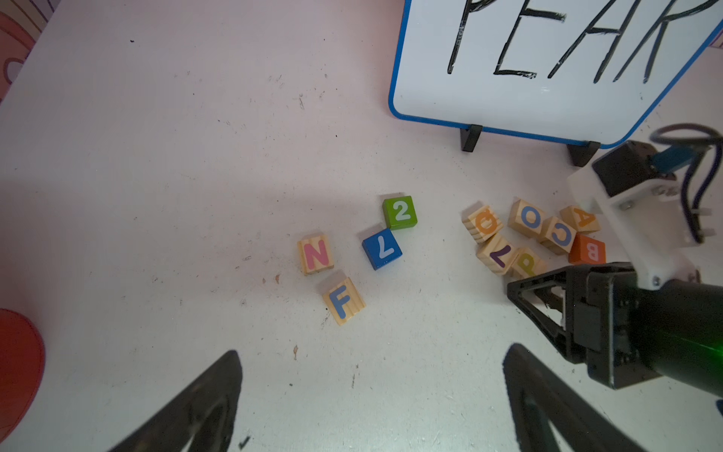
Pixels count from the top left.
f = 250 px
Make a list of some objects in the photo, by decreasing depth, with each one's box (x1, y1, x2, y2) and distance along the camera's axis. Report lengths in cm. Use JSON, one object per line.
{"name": "wooden letter block", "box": [560, 206, 601, 234], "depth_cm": 28.5}
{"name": "wooden letter block", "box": [508, 199, 545, 238], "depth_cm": 27.7}
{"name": "wooden letter block", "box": [537, 217, 577, 255], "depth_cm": 27.5}
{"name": "wooden letter block", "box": [568, 234, 606, 265], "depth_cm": 27.2}
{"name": "wooden letter block", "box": [463, 205, 504, 244], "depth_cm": 27.1}
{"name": "wooden letter block", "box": [509, 248, 548, 279], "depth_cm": 26.3}
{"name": "whiteboard", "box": [389, 0, 723, 148], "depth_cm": 26.2}
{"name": "wooden letter block", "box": [477, 233, 517, 275], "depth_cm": 26.2}
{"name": "green number block", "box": [383, 196, 418, 230], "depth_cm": 26.0}
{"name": "blue letter block", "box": [362, 229, 402, 270], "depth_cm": 24.6}
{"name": "wooden letter block", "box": [297, 235, 334, 275], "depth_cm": 23.7}
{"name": "wooden letter block", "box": [323, 278, 366, 326], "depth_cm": 22.7}

